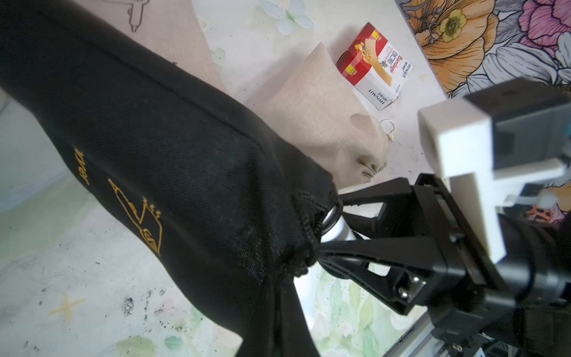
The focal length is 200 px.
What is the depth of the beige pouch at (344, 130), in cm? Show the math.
Physical size ≈ 19.0 cm
Edge pixels: (289, 78), (383, 167)
Size in pixels = sqrt((383 - 289)^2 + (167 - 78)^2) = 129 px
Distance from the camera = focal length * physical size / size in pixels = 200 * 19.0 / 129 = 29.5 cm
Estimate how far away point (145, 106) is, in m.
0.099
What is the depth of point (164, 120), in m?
0.097
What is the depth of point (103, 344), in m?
0.224
